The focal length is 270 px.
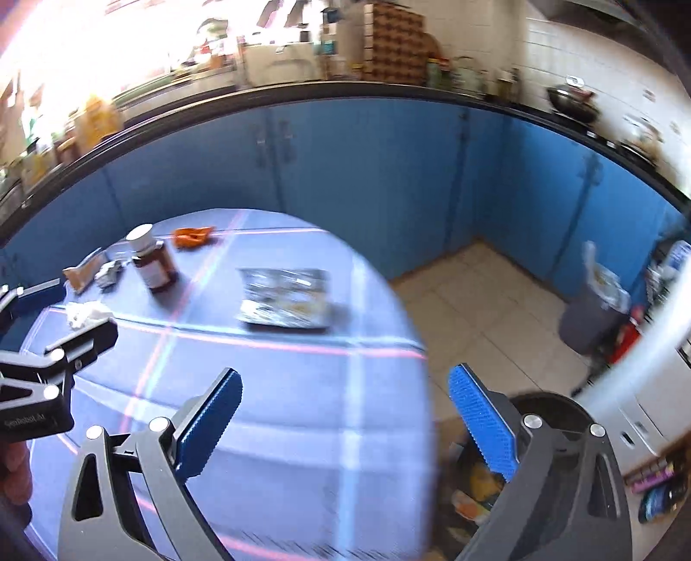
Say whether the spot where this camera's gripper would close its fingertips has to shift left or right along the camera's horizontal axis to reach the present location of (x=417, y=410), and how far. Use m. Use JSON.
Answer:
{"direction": "right", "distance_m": 0.045}

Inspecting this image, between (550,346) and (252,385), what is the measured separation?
1.16 meters

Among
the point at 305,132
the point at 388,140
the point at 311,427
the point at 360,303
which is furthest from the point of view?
the point at 388,140

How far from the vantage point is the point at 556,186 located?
0.82 m

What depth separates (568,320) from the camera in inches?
32.78

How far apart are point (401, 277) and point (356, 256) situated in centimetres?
91.4

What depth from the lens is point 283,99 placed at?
46.0 centimetres

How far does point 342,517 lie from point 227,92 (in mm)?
1175

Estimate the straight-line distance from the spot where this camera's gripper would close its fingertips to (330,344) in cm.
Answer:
6.7

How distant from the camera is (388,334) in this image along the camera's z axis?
0.655 feet

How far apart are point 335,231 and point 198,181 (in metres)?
0.42

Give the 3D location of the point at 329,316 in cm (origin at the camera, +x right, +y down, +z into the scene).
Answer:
(-1.3, 1.9, 21.4)

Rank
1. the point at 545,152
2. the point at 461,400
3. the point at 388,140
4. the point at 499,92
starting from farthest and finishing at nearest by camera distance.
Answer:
the point at 499,92
the point at 545,152
the point at 388,140
the point at 461,400

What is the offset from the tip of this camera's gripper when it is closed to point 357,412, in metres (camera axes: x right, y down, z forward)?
(0.007, 0.039, 0.027)

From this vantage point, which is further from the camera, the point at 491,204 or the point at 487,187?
the point at 491,204

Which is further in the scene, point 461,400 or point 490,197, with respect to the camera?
point 490,197

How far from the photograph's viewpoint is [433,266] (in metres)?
1.20

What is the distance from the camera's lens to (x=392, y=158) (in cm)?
71.8

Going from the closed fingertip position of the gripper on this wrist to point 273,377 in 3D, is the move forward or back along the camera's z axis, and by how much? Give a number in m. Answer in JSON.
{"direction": "forward", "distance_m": 0.047}

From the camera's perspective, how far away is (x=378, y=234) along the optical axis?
2.921 feet

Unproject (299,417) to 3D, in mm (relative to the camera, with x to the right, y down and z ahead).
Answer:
(-29, 79, 155)

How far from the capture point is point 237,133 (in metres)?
0.46

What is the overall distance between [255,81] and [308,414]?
1.05 meters

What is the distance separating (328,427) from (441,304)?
981 mm

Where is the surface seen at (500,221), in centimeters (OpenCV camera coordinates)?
(81.2, -37.9, 118.0)

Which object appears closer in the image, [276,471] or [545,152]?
[276,471]

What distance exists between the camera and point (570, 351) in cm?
81.5
